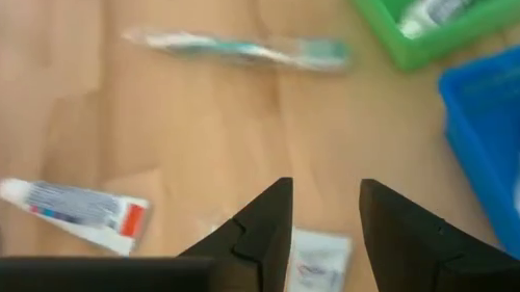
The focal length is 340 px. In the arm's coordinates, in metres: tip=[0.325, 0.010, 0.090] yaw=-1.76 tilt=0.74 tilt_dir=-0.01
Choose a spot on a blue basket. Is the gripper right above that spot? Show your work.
Blue basket: at (497, 127)
Going straight down, the gripper lands at: (345, 223)
Error right in the image ≈ 0.096 m
Error up in the image ≈ 0.057 m
Image right, in the arm's axes = (cos(yaw), sin(yaw)) = (cos(-1.76), sin(-1.76)) = (-0.188, -0.982)
Image up, in the arm's axes = (-sin(yaw), cos(yaw)) = (0.982, -0.188)
Move = error right * image right + error up * image up = 0.096 * (-0.188, -0.982) + 0.057 * (0.982, -0.188) = (0.038, -0.105) m
Target = tip + move = (0.325, 0.010) + (0.038, -0.105) = (0.363, -0.095) m
Distance to move = sqrt(0.038^2 + (-0.105)^2) = 0.112 m
Lined up (within 0.02 m)? 0.112 >= 0.02, so no
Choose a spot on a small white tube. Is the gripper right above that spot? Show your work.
Small white tube: at (315, 260)
Going straight down, the gripper lands at: (345, 223)
Error right in the image ≈ -0.016 m
Error up in the image ≈ -0.020 m
Image right, in the arm's axes = (cos(yaw), sin(yaw)) = (cos(-1.76), sin(-1.76)) = (-0.188, -0.982)
Image up, in the arm's axes = (-sin(yaw), cos(yaw)) = (0.982, -0.188)
Move = error right * image right + error up * image up = -0.016 * (-0.188, -0.982) + (-0.020) * (0.982, -0.188) = (-0.017, 0.019) m
Target = tip + move = (0.325, 0.010) + (-0.017, 0.019) = (0.308, 0.029) m
Distance to move = sqrt((-0.017)^2 + 0.019^2) = 0.025 m
Lined up (within 0.02 m)? 0.025 >= 0.02, so no
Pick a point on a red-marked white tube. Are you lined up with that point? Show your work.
Red-marked white tube: at (73, 208)
Going straight down, the gripper lands at: (345, 223)
Error right in the image ≈ -0.174 m
Error up in the image ≈ 0.009 m
Image right, in the arm's axes = (cos(yaw), sin(yaw)) = (cos(-1.76), sin(-1.76)) = (-0.188, -0.982)
Image up, in the arm's axes = (-sin(yaw), cos(yaw)) = (0.982, -0.188)
Move = error right * image right + error up * image up = -0.174 * (-0.188, -0.982) + 0.009 * (0.982, -0.188) = (0.042, 0.169) m
Target = tip + move = (0.325, 0.010) + (0.042, 0.169) = (0.367, 0.179) m
Distance to move = sqrt(0.042^2 + 0.169^2) = 0.174 m
Lined up (within 0.02 m)? 0.174 >= 0.02, so no
